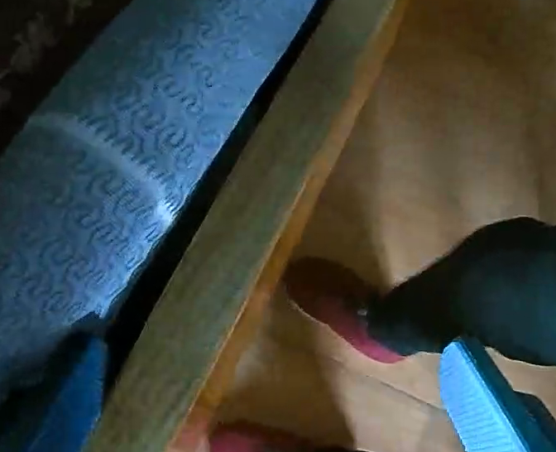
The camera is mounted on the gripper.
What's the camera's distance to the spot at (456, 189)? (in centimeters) 89 centimeters
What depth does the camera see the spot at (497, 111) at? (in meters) 0.95 meters
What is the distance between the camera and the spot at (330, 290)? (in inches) 31 inches
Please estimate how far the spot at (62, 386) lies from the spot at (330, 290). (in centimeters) 71 centimeters
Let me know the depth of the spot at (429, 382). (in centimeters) 78 centimeters
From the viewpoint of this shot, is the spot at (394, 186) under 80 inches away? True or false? True
